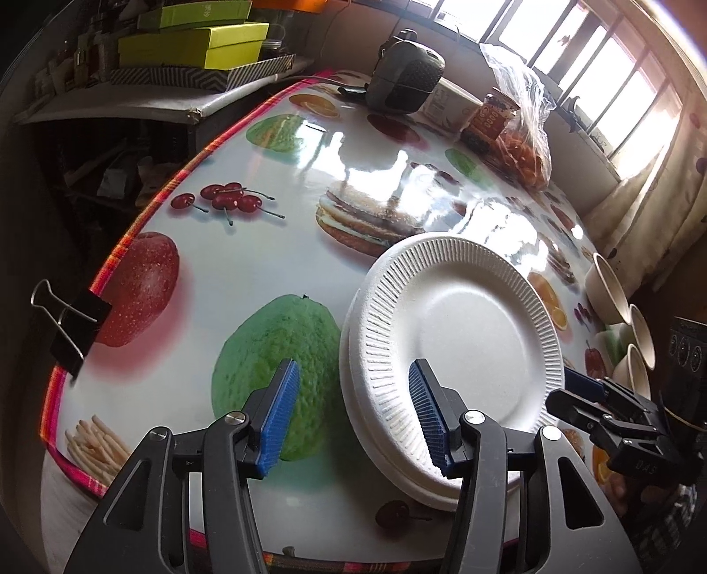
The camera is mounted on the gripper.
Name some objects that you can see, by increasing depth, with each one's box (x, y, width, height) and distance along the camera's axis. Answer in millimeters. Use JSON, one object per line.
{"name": "glass jar", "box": [461, 87, 59, 67], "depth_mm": 339}
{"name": "white paper cup", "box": [421, 78, 61, 54], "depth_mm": 389}
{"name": "clear plastic bag", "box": [480, 44, 76, 146], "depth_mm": 404}

